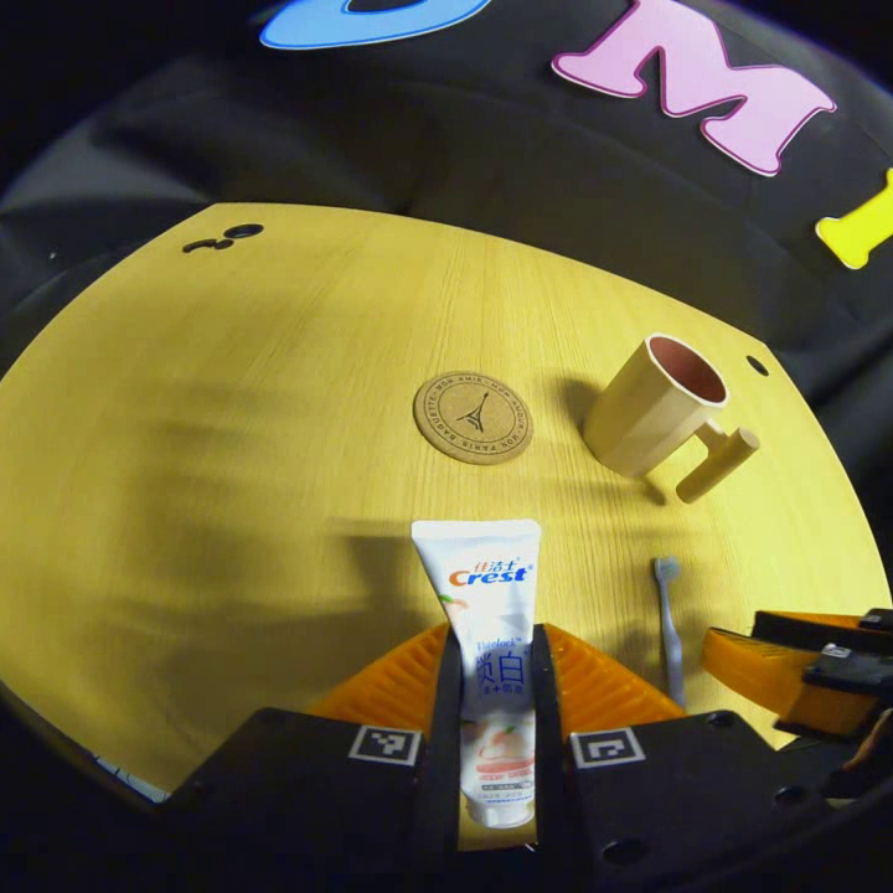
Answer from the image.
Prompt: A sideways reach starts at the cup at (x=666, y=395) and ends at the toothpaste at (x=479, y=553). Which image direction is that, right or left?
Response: Left.

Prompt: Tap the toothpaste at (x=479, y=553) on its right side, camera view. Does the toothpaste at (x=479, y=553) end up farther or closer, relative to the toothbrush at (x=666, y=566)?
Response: Farther.

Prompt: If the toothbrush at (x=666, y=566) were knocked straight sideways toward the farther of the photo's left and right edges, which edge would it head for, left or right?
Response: Left.

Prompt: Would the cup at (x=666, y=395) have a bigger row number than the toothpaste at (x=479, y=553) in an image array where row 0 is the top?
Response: No.

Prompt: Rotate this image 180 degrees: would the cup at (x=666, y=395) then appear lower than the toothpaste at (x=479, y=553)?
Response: Yes.

